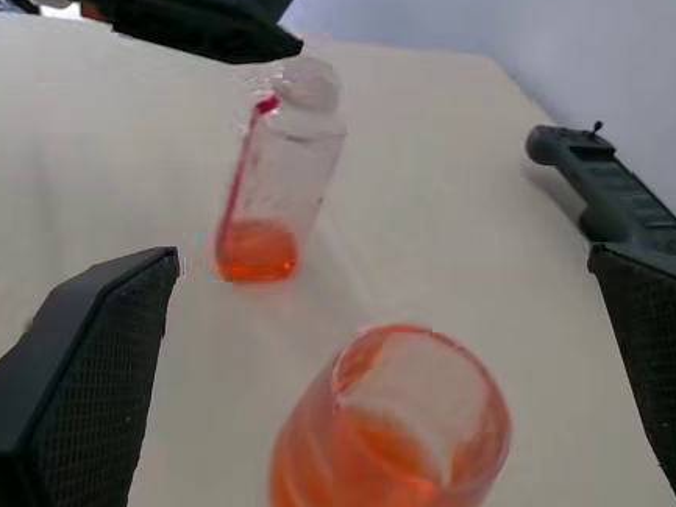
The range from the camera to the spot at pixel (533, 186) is 25.6 inches.
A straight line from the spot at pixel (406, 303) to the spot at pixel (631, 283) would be 14.4 inches long.
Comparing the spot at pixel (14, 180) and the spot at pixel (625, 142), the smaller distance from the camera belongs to the spot at pixel (14, 180).
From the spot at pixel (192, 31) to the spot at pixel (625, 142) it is 23.8 inches.
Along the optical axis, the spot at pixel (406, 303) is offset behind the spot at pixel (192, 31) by 8.2 inches.
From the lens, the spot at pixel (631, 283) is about 3.7 inches away.
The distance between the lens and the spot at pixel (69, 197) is 16.9 inches.
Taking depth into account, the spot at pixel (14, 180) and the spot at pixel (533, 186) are 19.3 inches apart.
